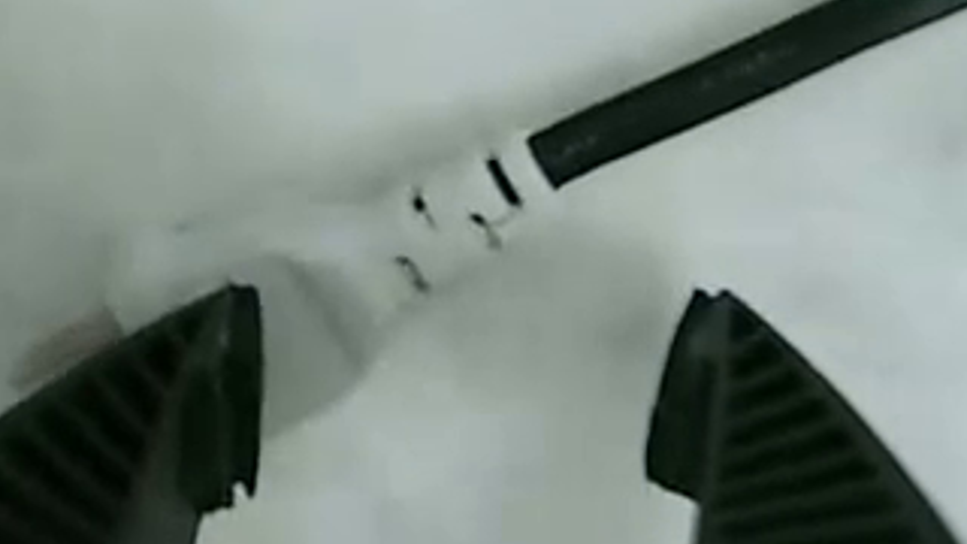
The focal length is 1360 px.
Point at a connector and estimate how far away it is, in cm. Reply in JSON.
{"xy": [339, 267], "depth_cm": 14.2}
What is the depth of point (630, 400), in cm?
14.6
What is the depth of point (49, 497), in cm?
10.2
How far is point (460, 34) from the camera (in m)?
0.135
